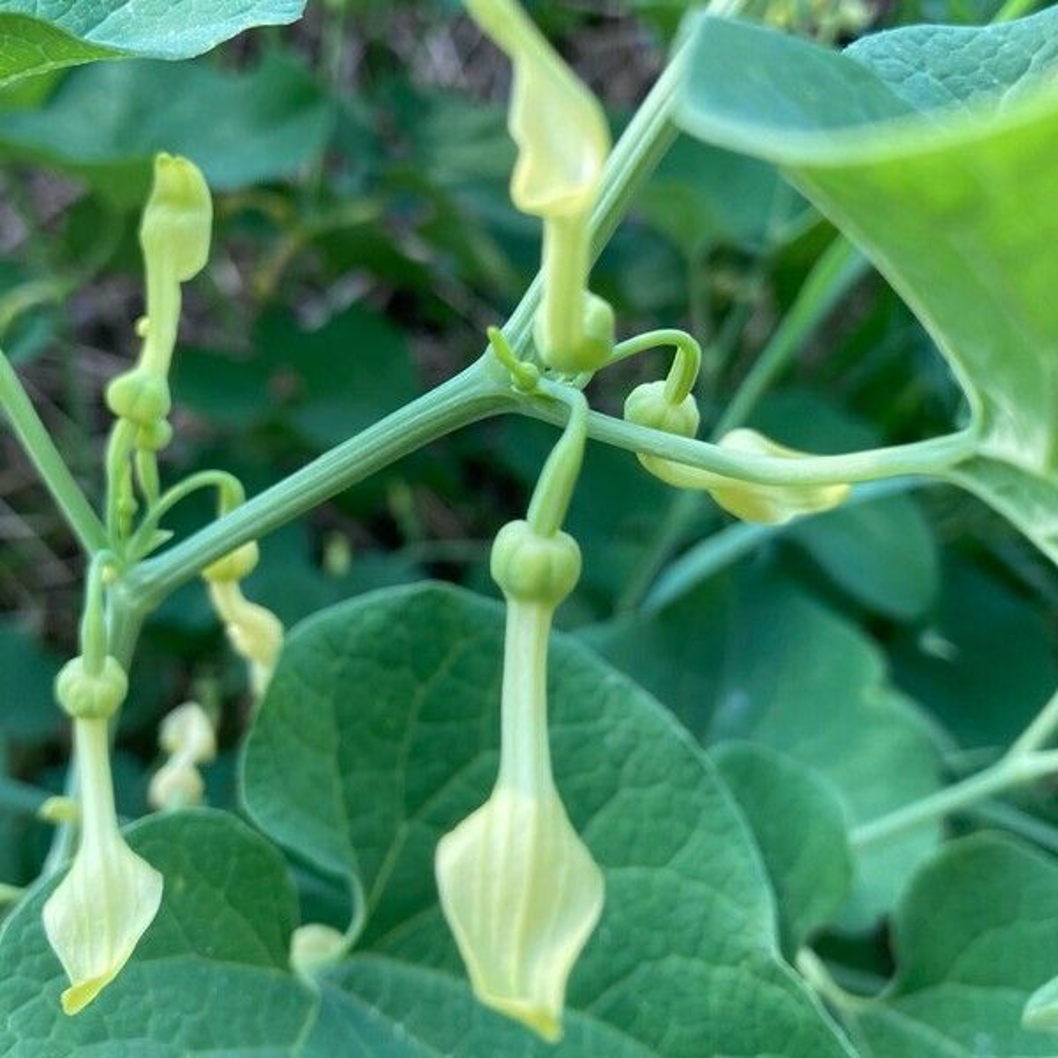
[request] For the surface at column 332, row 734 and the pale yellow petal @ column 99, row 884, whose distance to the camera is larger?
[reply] surface at column 332, row 734
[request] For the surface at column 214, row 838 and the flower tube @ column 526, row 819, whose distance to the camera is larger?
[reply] surface at column 214, row 838
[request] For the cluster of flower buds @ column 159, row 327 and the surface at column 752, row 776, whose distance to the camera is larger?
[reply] surface at column 752, row 776
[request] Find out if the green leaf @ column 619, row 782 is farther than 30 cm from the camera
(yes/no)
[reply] No.
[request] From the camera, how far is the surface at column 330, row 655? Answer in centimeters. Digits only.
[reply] 16.6
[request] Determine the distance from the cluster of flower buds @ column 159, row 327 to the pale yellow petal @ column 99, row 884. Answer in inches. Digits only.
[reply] 1.5
